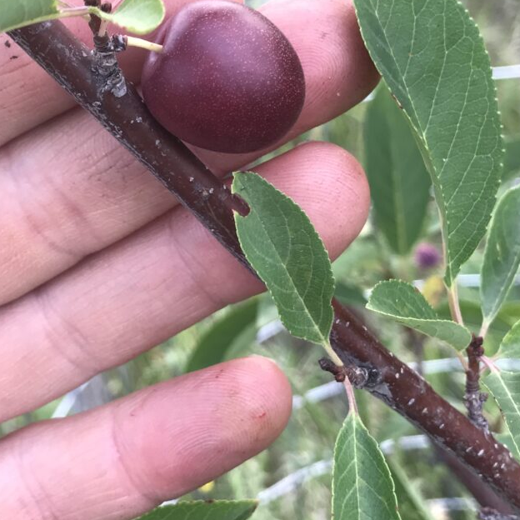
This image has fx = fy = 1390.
Prompt: Out of the green leaf at pixel column 435, row 86 and the surface at column 10, row 456, which one is the farther away?
1. the surface at column 10, row 456 2. the green leaf at pixel column 435, row 86
Response: 1.

Prompt: How far away from the viewer does the dark red plum at pixel column 223, row 79 sit?
1. 20.0 centimetres 2. 9.6 centimetres
Response: 1.

Prompt: is the surface at column 239, row 112 closer than 30 centimetres to the camera
1. No 2. Yes
Response: 2.

